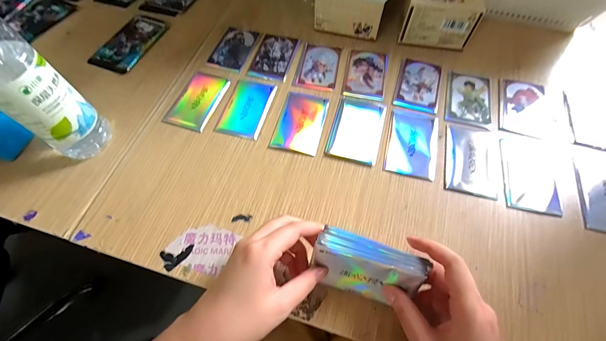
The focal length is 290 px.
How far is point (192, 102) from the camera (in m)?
0.403
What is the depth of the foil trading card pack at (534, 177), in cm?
35.3
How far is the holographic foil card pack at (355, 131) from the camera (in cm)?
38.2
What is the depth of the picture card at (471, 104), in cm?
40.2
